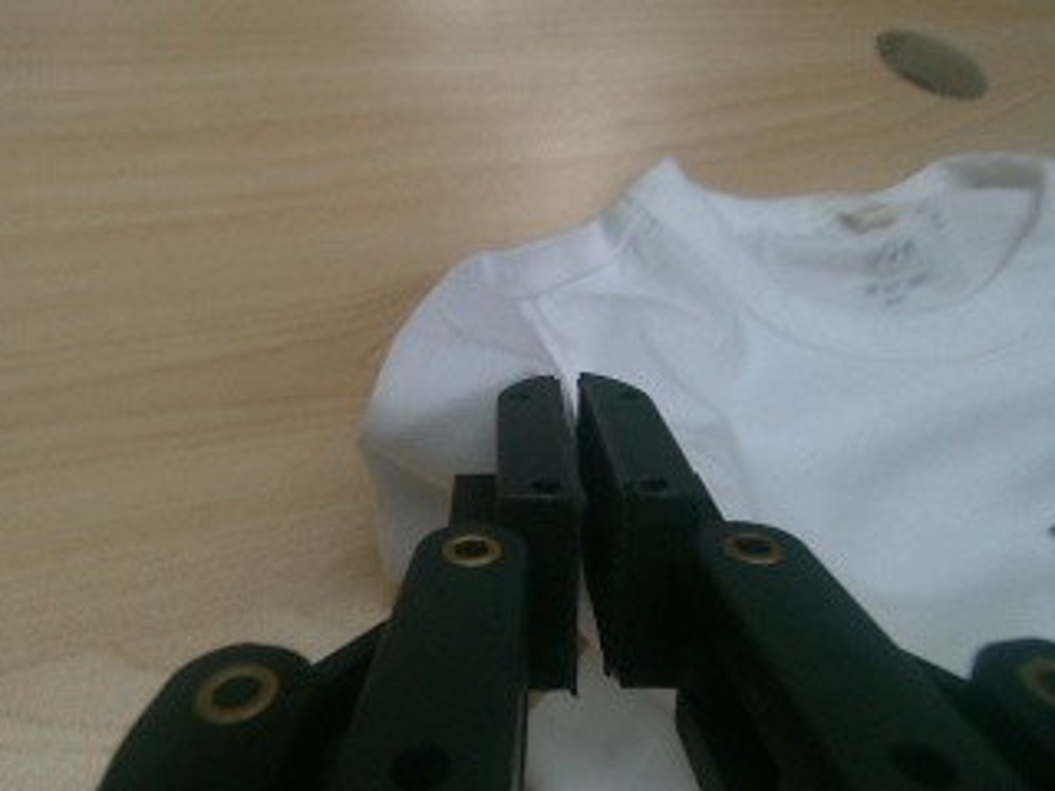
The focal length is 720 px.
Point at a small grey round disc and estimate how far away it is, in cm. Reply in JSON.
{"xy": [934, 60], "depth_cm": 29.9}
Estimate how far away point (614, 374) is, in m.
0.17
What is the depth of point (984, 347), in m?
0.20
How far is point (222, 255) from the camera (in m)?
0.18
